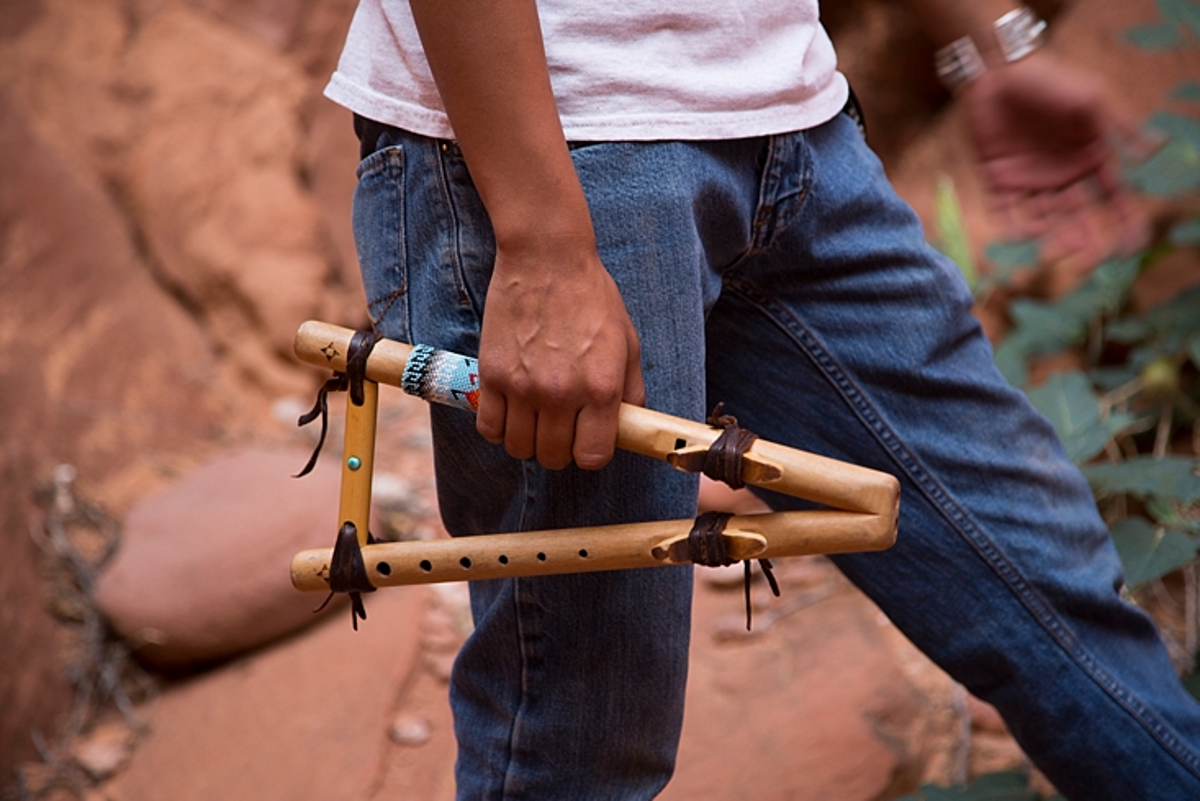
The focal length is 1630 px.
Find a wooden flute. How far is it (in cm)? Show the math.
Pixel: (586, 547)
Opposite edges: (346, 464), (896, 523)
Span in pixels = √((896 − 346)² + (523 − 464)²) = 553 px
Physical span ≈ 30.8 cm
Distance from the camera = focal length × physical span ÷ span in pixels = 1630 × 30.8 ÷ 553 = 90.8 cm
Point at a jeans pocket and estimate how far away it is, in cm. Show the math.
Pixel: (383, 239)
Opposite edges: (378, 151), (388, 336)
Span in pixels = √((388 − 378)² + (336 − 151)²) = 185 px
Physical span ≈ 10.7 cm
Distance from the camera = focal length × physical span ÷ span in pixels = 1630 × 10.7 ÷ 185 = 94.3 cm
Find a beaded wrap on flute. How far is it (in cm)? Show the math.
Pixel: (442, 377)
Opposite edges: (405, 364), (478, 390)
Span in pixels = √((478 − 405)² + (390 − 364)²) = 77 px
Physical span ≈ 4.3 cm
Distance from the camera = focal length × physical span ÷ span in pixels = 1630 × 4.3 ÷ 77 = 91.0 cm
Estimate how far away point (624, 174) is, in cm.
90.5
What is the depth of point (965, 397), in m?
1.077
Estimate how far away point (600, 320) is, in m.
0.865
